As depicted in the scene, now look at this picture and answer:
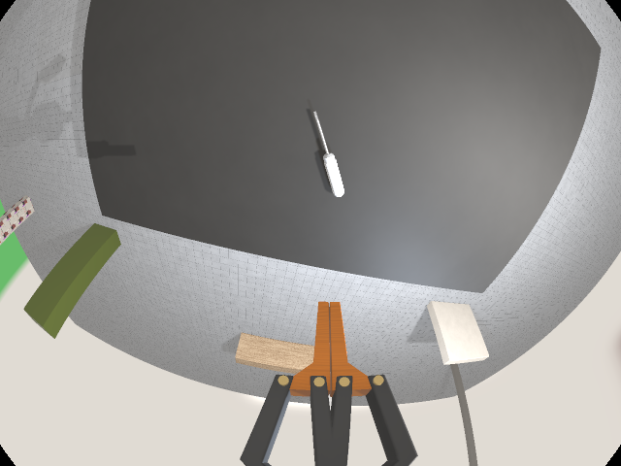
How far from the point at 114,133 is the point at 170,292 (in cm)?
171.8

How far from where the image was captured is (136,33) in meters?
0.174

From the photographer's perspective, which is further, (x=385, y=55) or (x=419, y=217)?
(x=419, y=217)

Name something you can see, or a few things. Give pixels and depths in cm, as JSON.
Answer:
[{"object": "screwdriver", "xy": [331, 166], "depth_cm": 28.4}]

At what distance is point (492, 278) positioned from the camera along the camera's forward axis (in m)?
0.416

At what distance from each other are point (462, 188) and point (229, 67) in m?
0.364

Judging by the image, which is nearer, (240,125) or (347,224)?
(240,125)

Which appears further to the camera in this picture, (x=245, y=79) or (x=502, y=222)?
(x=502, y=222)

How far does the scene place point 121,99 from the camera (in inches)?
9.15

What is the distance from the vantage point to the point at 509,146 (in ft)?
0.813

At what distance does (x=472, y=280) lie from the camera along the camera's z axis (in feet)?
1.376

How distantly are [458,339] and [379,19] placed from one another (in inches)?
67.36

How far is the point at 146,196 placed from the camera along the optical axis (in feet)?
1.103

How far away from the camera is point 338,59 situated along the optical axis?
216 millimetres

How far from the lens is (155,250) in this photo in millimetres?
1352

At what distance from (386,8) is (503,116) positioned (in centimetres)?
21.7

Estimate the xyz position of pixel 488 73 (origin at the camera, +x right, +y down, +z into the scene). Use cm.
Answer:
(23.6, -21.1, 19.3)

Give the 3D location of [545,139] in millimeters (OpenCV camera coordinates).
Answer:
(393, -156, 224)
